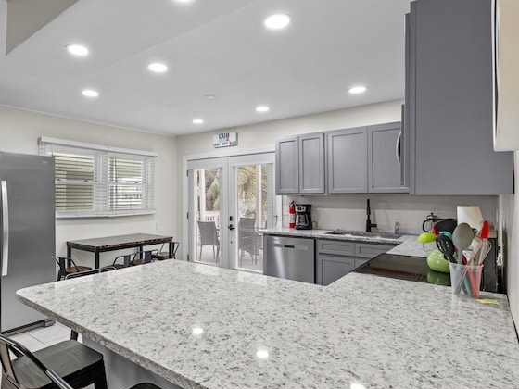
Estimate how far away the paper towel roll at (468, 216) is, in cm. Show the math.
Edges: (456, 218), (483, 218)
Actual size ≈ 19.9 cm
Size in the image = 483 − 456 = 27 px
Focal length ≈ 330 px
Distance from the camera = focal length × actual size / size in the image = 330 × 19.9 / 27 = 243.2 cm
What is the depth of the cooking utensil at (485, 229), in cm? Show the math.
Edges: (487, 220), (483, 239)
Actual size ≈ 7.8 cm
Size in the image = √((487 − 483)² + (239 − 220)²) = 19 px
Distance from the camera = focal length × actual size / size in the image = 330 × 7.8 / 19 = 135.5 cm
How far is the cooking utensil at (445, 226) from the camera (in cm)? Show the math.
Edges: (434, 224), (457, 224)
Actual size ≈ 11.9 cm
Size in the image = 457 − 434 = 23 px
Distance from the camera = focal length × actual size / size in the image = 330 × 11.9 / 23 = 170.7 cm
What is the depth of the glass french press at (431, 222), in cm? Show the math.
Edges: (435, 214), (423, 231)
Actual size ≈ 23.7 cm
Size in the image = √((435 − 423)² + (231 − 214)²) = 21 px
Distance from the camera = focal length × actual size / size in the image = 330 × 23.7 / 21 = 372.4 cm
